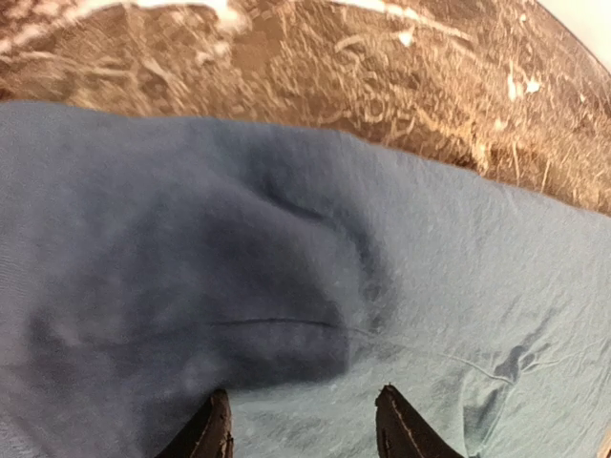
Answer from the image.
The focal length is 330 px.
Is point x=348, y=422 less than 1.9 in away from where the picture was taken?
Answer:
nope
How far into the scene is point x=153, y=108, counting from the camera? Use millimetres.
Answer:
I'd estimate 89 mm.
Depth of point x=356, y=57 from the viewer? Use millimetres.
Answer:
The depth is 111 mm.
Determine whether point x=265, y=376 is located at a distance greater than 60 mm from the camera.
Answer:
yep
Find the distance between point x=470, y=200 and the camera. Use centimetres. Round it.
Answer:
The depth is 13 cm.
